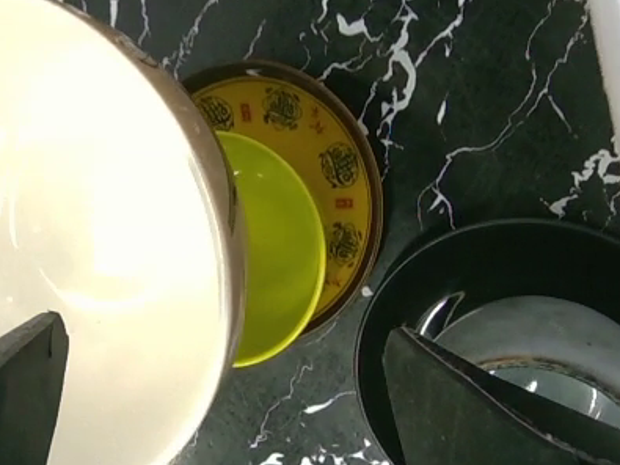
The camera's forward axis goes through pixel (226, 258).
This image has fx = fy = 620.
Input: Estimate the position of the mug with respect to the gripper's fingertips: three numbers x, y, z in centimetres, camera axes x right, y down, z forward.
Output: (11.6, 1.0, 5.6)
